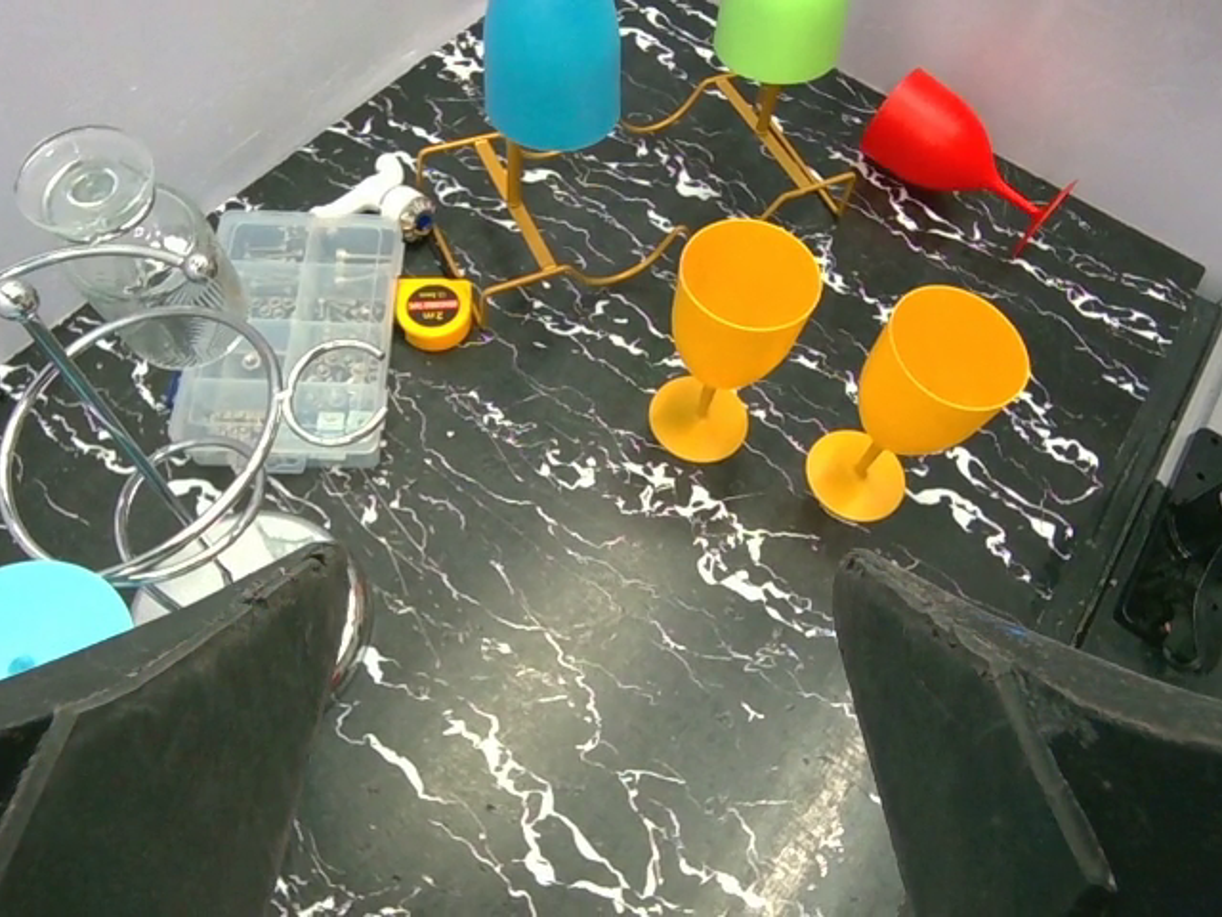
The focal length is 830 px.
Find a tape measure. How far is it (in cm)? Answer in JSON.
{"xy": [432, 297], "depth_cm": 62.8}
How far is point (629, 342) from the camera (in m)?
0.65
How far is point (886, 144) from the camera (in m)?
0.72
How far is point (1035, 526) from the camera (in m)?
0.61
